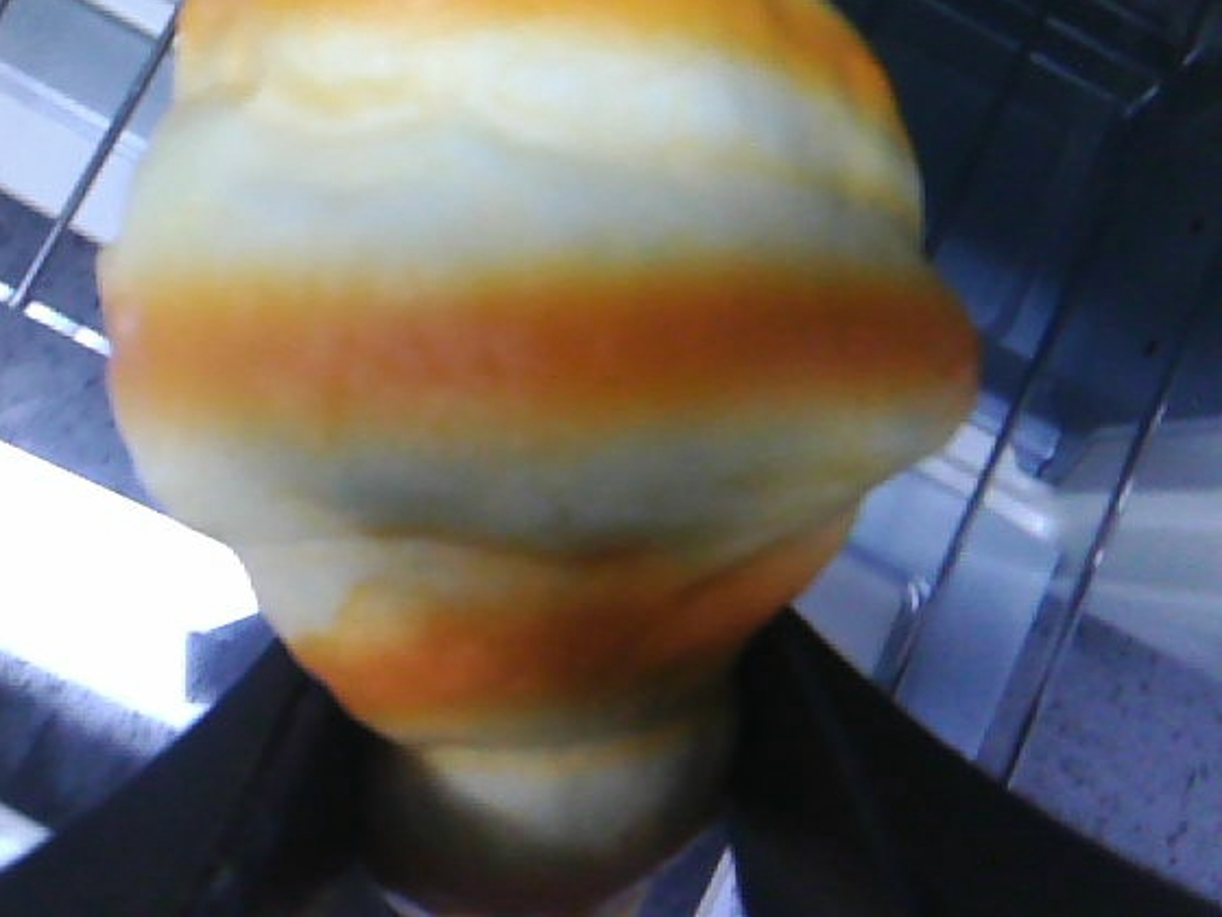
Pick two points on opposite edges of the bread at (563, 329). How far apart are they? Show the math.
True size ≈ 6.5 cm
Opposite edges: (162, 499), (918, 179)
Apparent size = sqrt((918 - 162)^2 + (499 - 179)^2) = 821 px
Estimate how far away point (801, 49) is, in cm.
8.0
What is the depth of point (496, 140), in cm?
7.2
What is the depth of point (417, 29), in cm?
7.4
